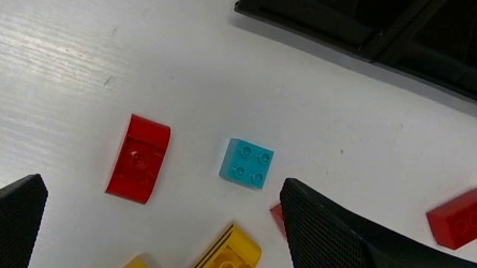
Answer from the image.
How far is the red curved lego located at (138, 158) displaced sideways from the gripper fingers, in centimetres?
2.3 centimetres left
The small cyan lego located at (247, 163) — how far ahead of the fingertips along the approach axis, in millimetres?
107 millimetres
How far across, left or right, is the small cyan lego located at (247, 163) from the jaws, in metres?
0.058 metres right
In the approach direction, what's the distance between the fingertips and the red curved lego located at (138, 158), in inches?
3.9 inches
